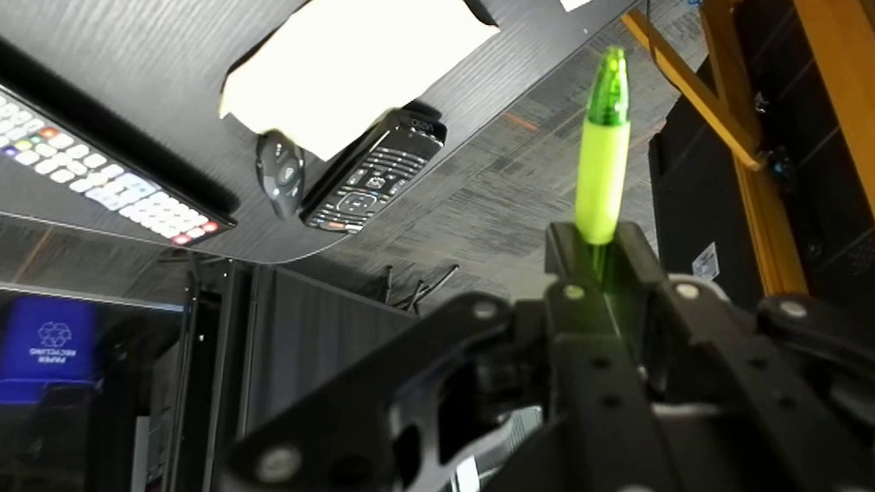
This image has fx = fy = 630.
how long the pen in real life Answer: 4.9 cm
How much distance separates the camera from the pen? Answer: 15.3 cm
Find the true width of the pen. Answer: 1.1 cm
